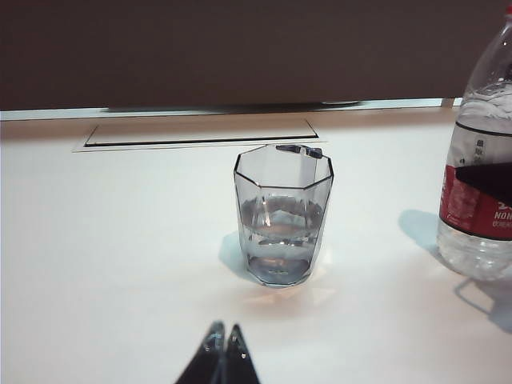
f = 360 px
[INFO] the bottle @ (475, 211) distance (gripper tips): 28 centimeters
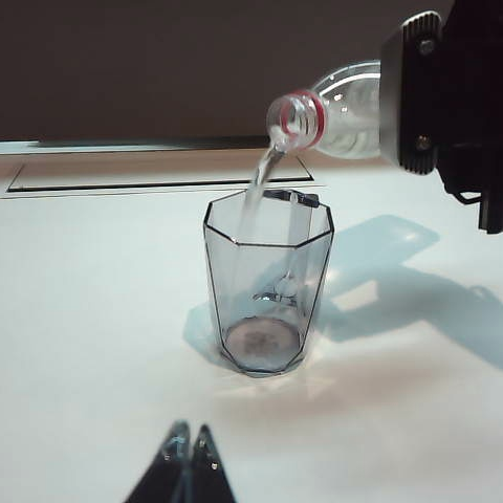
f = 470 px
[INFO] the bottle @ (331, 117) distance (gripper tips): 24 centimeters
